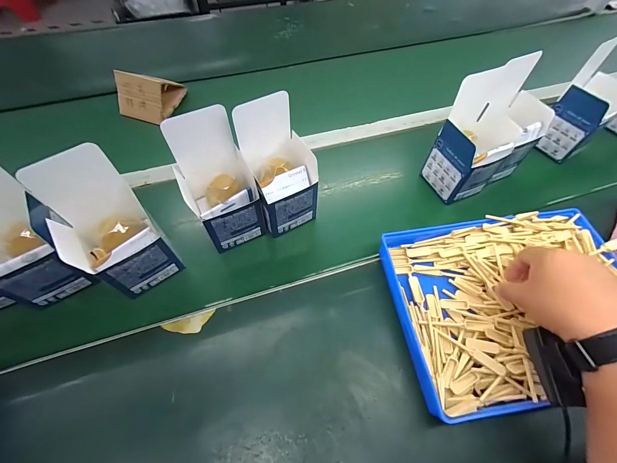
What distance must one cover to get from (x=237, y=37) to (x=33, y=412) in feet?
2.88

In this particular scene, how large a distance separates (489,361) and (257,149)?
0.39 m

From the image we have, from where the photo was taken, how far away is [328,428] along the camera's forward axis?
1.086 ft

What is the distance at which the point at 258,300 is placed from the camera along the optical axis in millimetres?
411

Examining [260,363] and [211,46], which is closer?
[260,363]

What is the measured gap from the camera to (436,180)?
50.5 centimetres

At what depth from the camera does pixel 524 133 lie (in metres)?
0.46

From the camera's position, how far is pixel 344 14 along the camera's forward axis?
842 mm

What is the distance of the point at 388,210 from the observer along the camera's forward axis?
552 mm

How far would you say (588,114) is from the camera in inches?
19.39

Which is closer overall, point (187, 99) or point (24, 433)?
point (24, 433)

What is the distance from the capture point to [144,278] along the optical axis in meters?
0.39

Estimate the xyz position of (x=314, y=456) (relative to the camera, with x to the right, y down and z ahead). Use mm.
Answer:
(6, 247, 318)

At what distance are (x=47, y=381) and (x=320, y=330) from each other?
33.7 cm

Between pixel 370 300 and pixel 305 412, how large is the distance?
162mm

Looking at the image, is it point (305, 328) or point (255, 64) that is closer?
point (305, 328)

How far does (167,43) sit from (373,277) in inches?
34.23

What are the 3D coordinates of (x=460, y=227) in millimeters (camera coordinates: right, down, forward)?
(228, -6, 435)

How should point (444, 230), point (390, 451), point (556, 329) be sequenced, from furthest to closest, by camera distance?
point (444, 230) → point (390, 451) → point (556, 329)

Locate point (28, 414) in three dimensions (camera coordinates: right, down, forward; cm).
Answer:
(-32.0, 20.9, 32.9)

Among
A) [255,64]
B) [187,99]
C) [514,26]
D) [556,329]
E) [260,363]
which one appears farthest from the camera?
[514,26]

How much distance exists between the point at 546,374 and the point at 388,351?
16.1 cm

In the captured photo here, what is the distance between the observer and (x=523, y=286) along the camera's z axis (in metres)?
0.32
